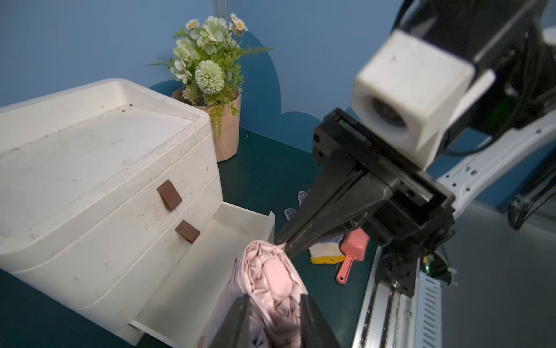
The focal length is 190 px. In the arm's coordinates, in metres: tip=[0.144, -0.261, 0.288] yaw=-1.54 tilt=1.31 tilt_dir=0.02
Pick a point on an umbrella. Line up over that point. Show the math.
Umbrella: at (274, 277)
Where the gripper would land: (274, 298)
Gap right in the picture: about -0.001 m
Gap up in the picture: about 0.008 m
Picture right, in the arm's axes = (cos(yaw), sin(yaw)) = (cos(-1.54), sin(-1.54)) = (0.031, -1.000)
Picture up, in the arm's axes = (-sin(yaw), cos(yaw)) = (1.000, 0.031)
Move = gap right * picture right + gap up * picture up = -0.001 * (0.031, -1.000) + 0.008 * (1.000, 0.031) = (0.008, 0.001) m
Target = tip + move = (0.144, -0.261) + (0.008, 0.001) = (0.152, -0.260) m
Distance to move = sqrt(0.008^2 + 0.001^2) = 0.008 m
Lined up to begin with (within 0.02 m)? 0.008 < 0.02, so yes
